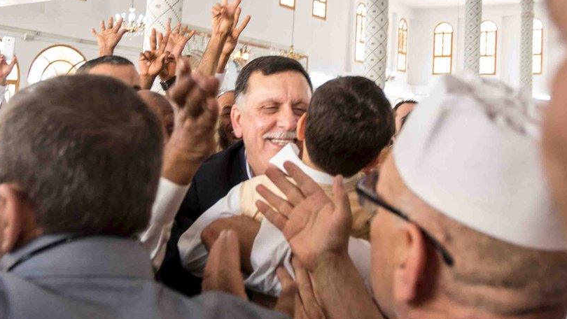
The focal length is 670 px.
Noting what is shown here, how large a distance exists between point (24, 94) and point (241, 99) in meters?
1.67

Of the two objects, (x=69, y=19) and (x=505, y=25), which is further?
(x=505, y=25)

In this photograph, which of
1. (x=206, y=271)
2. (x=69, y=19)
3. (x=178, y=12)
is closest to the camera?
(x=206, y=271)

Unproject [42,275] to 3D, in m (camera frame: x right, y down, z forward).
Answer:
(-0.38, 0.18, 1.04)

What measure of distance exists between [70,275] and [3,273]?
0.10 metres

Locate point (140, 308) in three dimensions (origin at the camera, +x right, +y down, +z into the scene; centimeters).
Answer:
(-22, 23, 105)

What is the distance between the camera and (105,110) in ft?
3.63

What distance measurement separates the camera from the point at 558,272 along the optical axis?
3.26 ft

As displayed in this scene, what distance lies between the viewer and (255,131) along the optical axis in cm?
263

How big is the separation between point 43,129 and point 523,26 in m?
18.4

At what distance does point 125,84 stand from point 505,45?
26.4m

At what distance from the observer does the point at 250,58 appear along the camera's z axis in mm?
18665

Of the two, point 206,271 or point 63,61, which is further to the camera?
point 63,61

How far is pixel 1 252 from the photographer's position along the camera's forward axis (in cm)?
117

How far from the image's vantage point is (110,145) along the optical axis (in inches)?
43.0

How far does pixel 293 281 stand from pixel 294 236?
0.35 feet

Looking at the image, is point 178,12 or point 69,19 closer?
point 178,12

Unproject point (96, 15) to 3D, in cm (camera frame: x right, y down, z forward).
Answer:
(-442, -341, 1582)

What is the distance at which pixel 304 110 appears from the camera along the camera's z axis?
8.91ft

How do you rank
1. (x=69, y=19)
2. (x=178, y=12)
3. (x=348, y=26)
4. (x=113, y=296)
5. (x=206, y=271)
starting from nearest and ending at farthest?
(x=113, y=296)
(x=206, y=271)
(x=178, y=12)
(x=69, y=19)
(x=348, y=26)

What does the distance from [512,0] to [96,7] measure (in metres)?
16.1

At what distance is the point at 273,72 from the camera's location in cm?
270

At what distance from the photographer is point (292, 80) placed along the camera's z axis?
2685 mm
